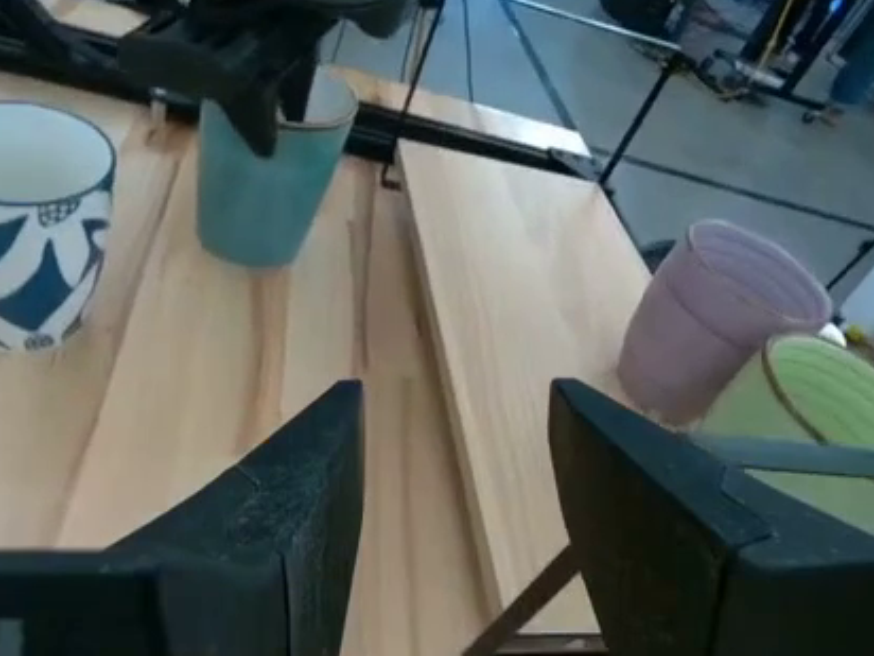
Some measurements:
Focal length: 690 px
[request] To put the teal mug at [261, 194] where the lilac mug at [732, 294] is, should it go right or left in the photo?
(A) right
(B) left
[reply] (A)
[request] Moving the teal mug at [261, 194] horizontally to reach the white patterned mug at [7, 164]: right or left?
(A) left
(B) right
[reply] (A)
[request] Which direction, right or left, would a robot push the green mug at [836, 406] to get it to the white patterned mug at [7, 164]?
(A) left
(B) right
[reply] (A)
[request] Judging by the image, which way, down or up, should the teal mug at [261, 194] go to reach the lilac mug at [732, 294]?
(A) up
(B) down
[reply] (B)
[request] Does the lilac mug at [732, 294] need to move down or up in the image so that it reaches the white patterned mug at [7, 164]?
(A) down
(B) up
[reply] (B)
